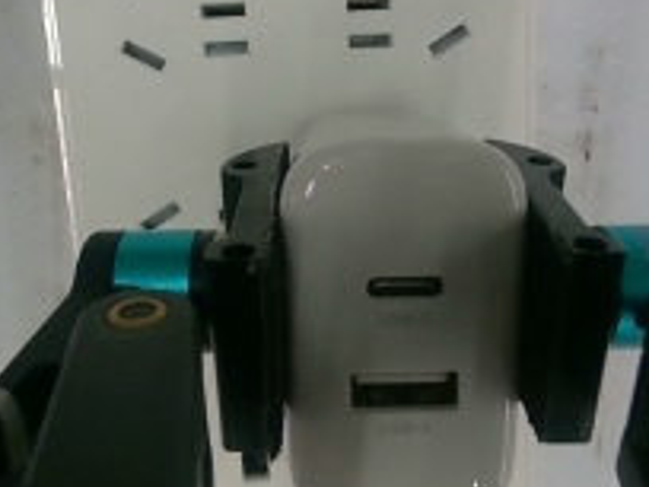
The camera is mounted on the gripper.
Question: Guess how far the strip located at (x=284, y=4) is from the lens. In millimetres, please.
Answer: ~120 mm

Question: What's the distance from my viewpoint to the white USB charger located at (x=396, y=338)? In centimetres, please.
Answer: ~9.5 cm

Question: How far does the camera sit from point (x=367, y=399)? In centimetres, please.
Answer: ~9.7 cm

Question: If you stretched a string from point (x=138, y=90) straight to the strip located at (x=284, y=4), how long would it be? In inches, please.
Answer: ~1.2 in

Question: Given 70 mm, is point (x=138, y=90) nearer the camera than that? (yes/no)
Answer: no

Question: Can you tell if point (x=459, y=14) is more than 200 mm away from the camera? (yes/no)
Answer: no

